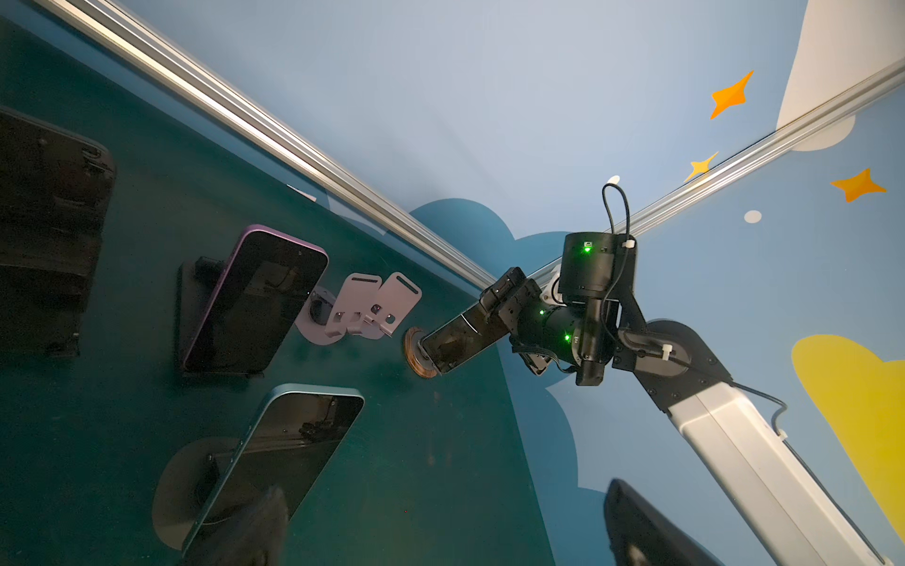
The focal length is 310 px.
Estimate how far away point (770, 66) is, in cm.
48.6
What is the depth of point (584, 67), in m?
0.43
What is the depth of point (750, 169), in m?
0.62
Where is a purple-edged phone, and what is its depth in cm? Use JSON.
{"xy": [275, 268], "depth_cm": 25.6}
